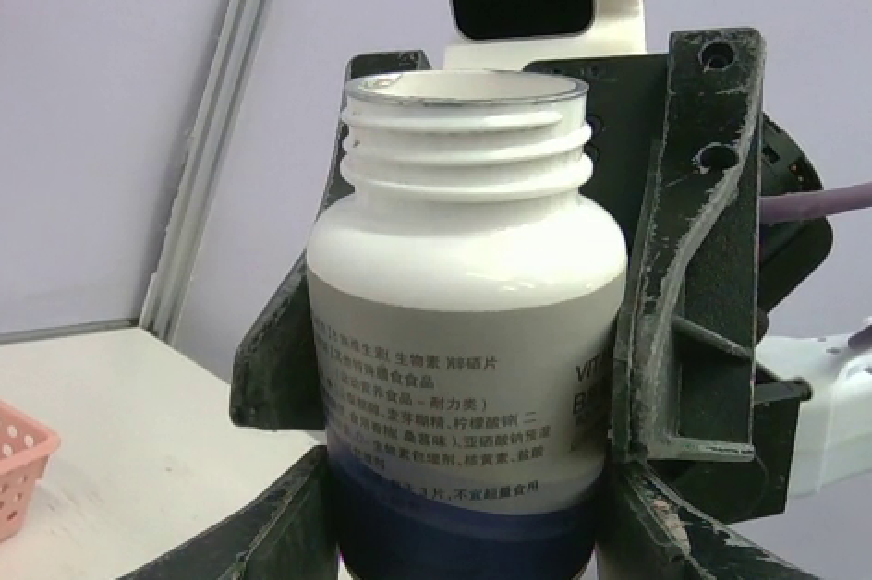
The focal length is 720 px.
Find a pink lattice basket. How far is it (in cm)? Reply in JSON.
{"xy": [15, 433], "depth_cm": 49.9}
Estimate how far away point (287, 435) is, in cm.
78.9
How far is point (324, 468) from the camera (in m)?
0.127
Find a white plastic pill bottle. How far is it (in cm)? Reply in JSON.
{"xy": [466, 276], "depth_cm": 9.5}
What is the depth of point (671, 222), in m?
0.131
